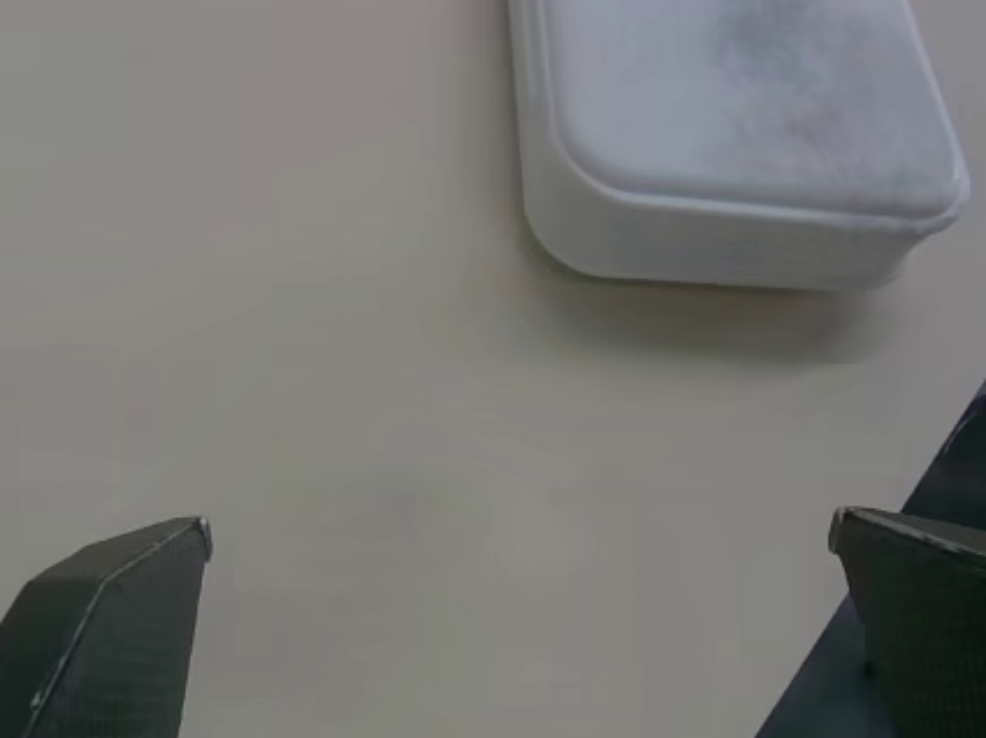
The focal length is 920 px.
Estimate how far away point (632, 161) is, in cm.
16.2
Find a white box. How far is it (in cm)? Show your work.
Position in the image: (731, 110)
Opposite edges: (518, 104), (943, 104)
Span in the image = 943 − 518 = 425 px
Physical span ≈ 8.4 cm
Distance = focal length × physical span ÷ span in the image = 920 × 8.4 ÷ 425 = 18.2 cm
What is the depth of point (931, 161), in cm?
17.2
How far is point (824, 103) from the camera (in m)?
0.175
